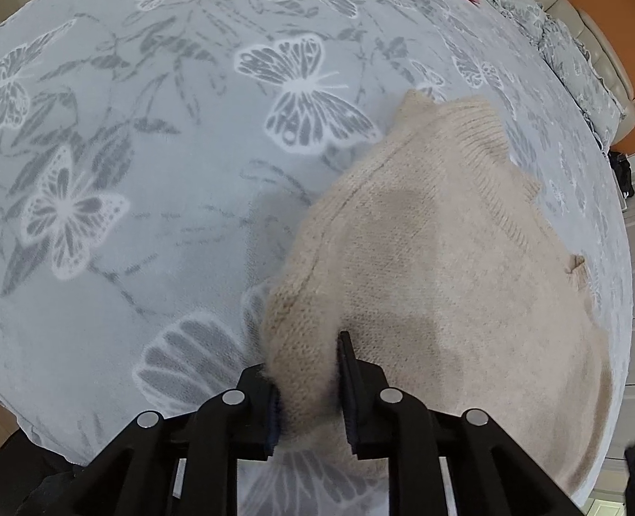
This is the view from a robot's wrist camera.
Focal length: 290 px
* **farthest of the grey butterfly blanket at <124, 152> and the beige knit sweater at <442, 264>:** The beige knit sweater
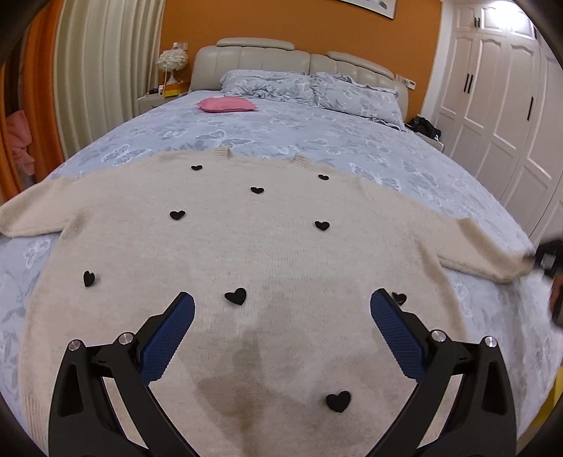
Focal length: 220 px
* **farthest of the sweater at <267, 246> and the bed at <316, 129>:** The bed
